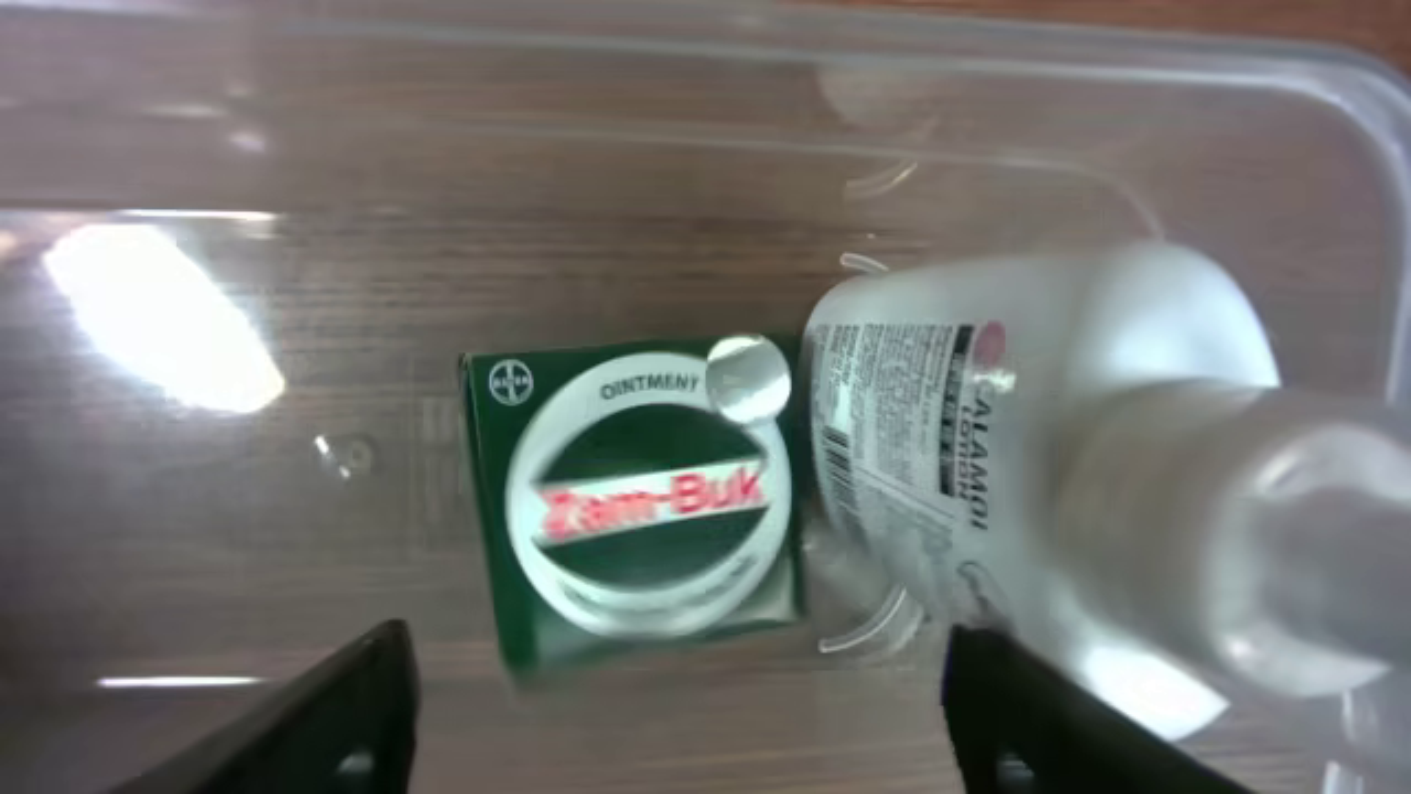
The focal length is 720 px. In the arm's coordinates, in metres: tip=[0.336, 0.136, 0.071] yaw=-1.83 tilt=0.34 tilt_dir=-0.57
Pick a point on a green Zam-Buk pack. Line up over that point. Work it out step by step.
Green Zam-Buk pack: pixel (633, 488)
Going straight down, the gripper lands at: (671, 534)
Error right in the image ~ -0.008 m
Error up in the image ~ 0.009 m
Image right, in the arm's axes = (cos(yaw), sin(yaw)) = (cos(-1.83), sin(-1.83)) = (-0.256, -0.967)
Image up, in the arm's axes = (-sin(yaw), cos(yaw)) = (0.967, -0.256)
Move = error right * image right + error up * image up = -0.008 * (-0.256, -0.967) + 0.009 * (0.967, -0.256) = (0.011, 0.005) m
Goal = tip + move = (0.336, 0.136) + (0.011, 0.005) = (0.347, 0.141) m
Distance to move = sqrt(0.011**2 + 0.005**2) = 0.012 m
Lined up before the move (within 0.02 m)? 0.012 < 0.02, so yes
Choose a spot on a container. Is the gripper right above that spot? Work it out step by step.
Container: pixel (437, 179)
Going straight down, the gripper lands at: (671, 534)
Error right in the image ~ -0.052 m
Error up in the image ~ 0.076 m
Image right, in the arm's axes = (cos(yaw), sin(yaw)) = (cos(-1.83), sin(-1.83)) = (-0.256, -0.967)
Image up, in the arm's axes = (-sin(yaw), cos(yaw)) = (0.967, -0.256)
Move = error right * image right + error up * image up = -0.052 * (-0.256, -0.967) + 0.076 * (0.967, -0.256) = (0.087, 0.031) m
Goal = tip + move = (0.336, 0.136) + (0.087, 0.031) = (0.423, 0.167) m
Distance to move = sqrt(0.087**2 + 0.031**2) = 0.092 m
Lined up (within 0.02 m)? 0.092 >= 0.02, so no
